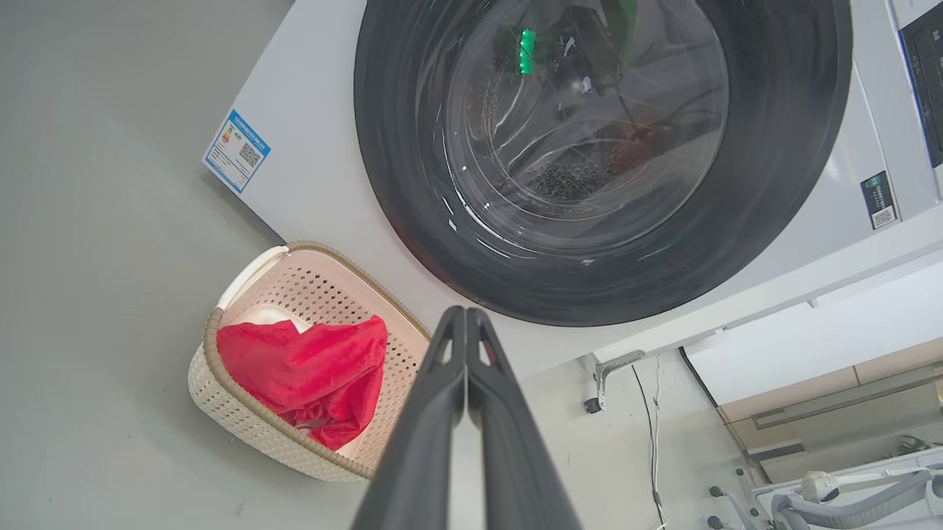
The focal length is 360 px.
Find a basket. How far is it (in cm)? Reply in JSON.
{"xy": [299, 285], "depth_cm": 47.4}
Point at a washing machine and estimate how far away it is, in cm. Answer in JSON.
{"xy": [620, 170], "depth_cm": 41.4}
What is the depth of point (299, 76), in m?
0.411
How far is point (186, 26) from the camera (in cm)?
62.9
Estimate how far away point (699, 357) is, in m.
3.075
